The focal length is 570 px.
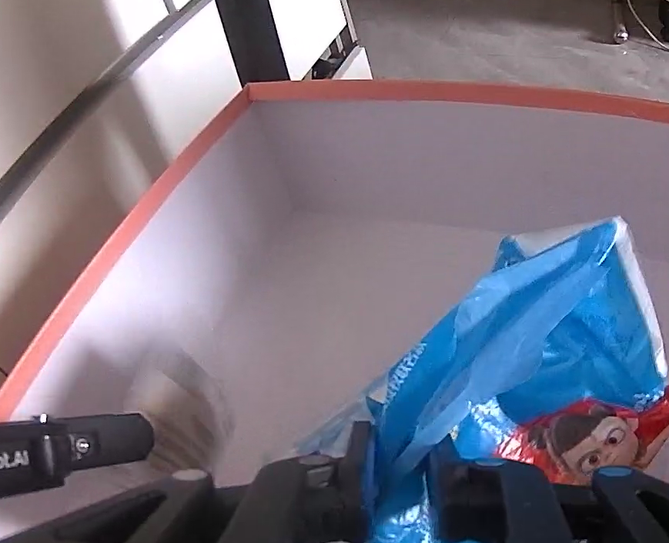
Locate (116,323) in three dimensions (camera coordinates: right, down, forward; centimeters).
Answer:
(-13.0, 2.9, 32.2)

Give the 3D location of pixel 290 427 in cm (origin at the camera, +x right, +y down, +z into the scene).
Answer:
(-2.7, 9.2, 33.3)

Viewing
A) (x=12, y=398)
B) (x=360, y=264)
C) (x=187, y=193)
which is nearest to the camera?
(x=12, y=398)

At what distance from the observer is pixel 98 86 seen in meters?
0.480

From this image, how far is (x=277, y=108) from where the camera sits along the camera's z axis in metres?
0.388

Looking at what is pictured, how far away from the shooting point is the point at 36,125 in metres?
0.429

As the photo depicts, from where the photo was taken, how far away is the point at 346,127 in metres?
0.378

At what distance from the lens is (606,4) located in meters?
1.386

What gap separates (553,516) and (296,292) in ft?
1.110

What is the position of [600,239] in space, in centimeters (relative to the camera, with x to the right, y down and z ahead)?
(7.3, -1.0, 14.6)

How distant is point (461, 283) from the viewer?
370mm

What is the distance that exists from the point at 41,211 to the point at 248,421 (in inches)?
10.53

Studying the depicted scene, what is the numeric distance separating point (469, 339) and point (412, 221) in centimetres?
29.0

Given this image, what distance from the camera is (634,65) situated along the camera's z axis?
46.26 inches

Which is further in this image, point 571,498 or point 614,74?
point 614,74

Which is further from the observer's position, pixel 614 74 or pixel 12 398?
pixel 614 74

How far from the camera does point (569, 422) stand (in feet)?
0.447

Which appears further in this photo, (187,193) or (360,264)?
(360,264)

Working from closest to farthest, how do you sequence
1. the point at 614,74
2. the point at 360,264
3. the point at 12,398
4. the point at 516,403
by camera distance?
the point at 516,403
the point at 12,398
the point at 360,264
the point at 614,74

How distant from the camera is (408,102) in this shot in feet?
1.126

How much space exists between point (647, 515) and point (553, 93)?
28.3 centimetres

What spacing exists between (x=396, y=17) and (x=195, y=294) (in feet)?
4.898

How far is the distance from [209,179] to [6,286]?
0.209m
